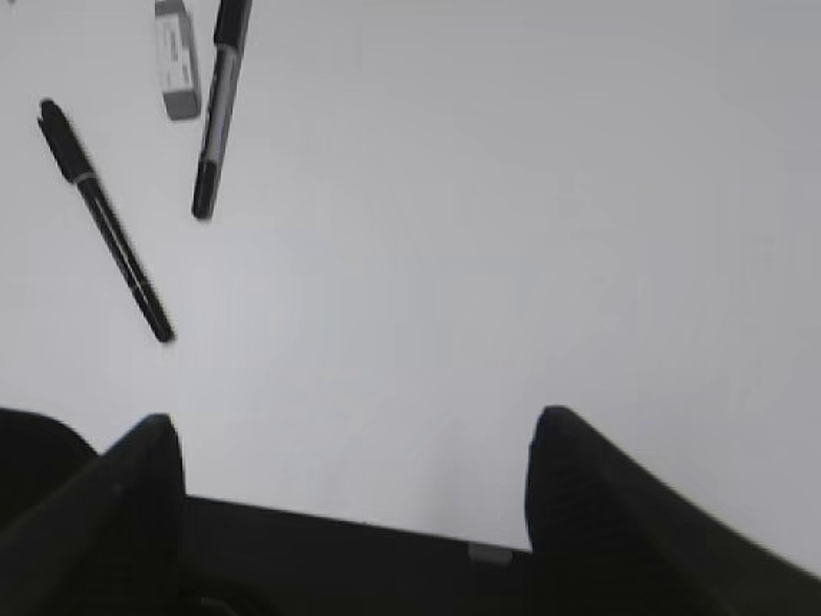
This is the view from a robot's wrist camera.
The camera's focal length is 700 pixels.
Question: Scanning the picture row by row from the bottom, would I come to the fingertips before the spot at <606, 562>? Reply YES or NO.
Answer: NO

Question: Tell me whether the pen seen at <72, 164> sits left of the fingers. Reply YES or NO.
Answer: YES

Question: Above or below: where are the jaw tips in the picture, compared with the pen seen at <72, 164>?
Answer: below

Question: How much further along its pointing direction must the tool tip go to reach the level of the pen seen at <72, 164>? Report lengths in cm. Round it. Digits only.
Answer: 25

